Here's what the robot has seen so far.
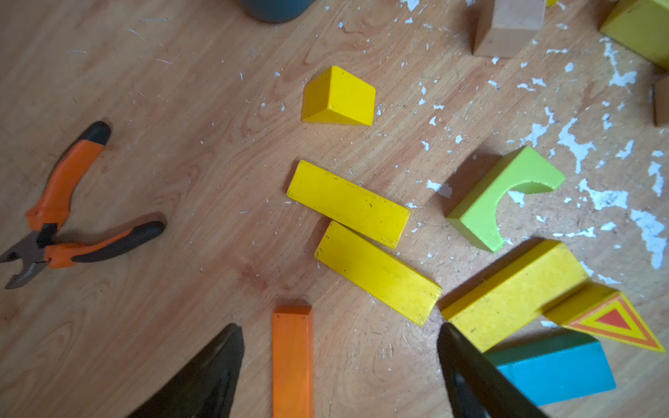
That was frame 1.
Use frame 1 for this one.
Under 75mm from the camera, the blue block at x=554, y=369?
no
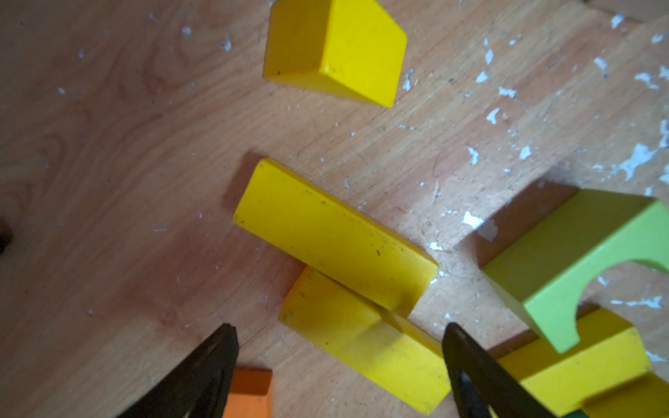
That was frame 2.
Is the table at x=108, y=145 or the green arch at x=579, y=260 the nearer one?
the green arch
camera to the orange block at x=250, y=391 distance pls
roughly 119mm
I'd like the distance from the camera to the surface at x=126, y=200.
roughly 114mm
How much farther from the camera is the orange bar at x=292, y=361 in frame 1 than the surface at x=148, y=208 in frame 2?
61mm
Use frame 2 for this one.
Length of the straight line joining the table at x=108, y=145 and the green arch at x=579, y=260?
roughly 204mm
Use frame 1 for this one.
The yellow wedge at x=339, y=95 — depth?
roughly 166mm
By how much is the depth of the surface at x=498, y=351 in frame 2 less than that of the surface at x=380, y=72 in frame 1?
58mm
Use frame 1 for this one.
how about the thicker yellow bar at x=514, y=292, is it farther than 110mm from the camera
yes
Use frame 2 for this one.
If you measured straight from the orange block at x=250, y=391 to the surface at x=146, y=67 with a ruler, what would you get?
roughly 152mm
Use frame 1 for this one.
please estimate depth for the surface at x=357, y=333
roughly 184mm
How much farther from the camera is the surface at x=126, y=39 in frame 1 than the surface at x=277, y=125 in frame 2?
112mm
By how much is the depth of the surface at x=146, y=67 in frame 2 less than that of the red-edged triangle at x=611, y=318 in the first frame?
32mm
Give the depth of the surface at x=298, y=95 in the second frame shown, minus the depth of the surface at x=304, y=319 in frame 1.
-70mm
